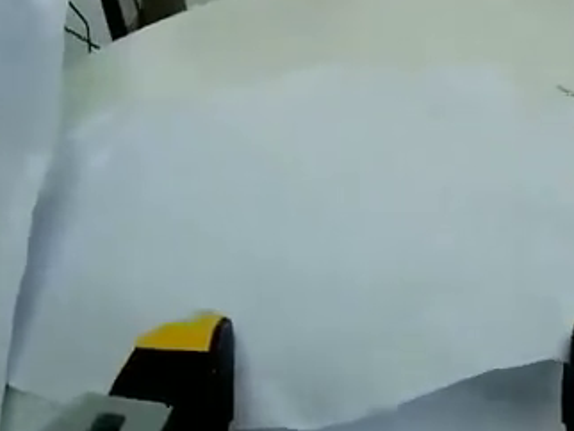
Weighing the desk located at (x=414, y=8) against pixel (x=517, y=48) for camera distance, the nearer is pixel (x=517, y=48).
The camera sees pixel (x=350, y=196) at a depth of 16.8 cm.
Measured from the camera, pixel (x=230, y=132) is 22.3 cm away.
As far as I can tell, pixel (x=275, y=180) is 18.6 cm from the camera.
